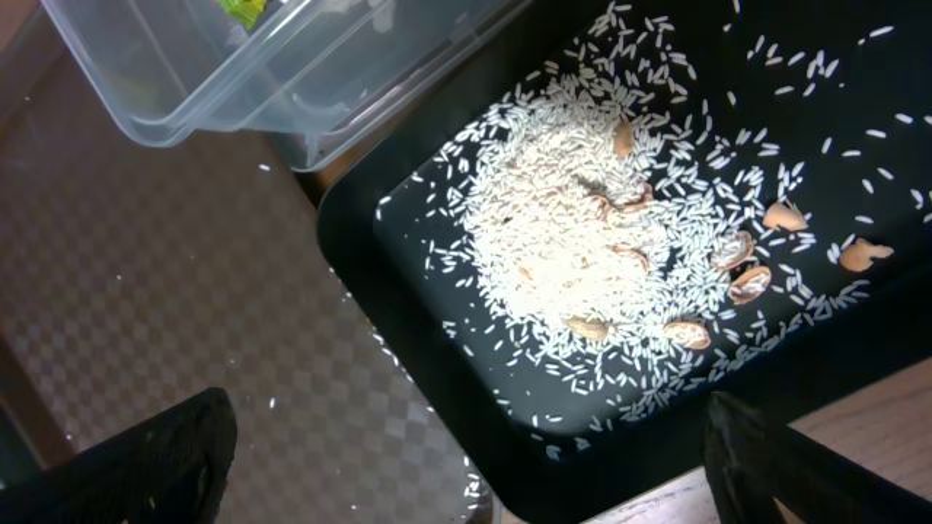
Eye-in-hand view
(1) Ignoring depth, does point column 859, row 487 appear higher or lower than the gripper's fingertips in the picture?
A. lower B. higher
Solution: A.
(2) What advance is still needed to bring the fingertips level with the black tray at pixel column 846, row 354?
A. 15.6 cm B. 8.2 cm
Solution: B.
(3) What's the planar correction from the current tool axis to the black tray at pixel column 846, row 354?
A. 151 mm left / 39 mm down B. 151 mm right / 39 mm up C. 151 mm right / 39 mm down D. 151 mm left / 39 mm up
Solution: C.
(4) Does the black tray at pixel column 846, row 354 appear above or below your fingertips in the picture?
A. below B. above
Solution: B.
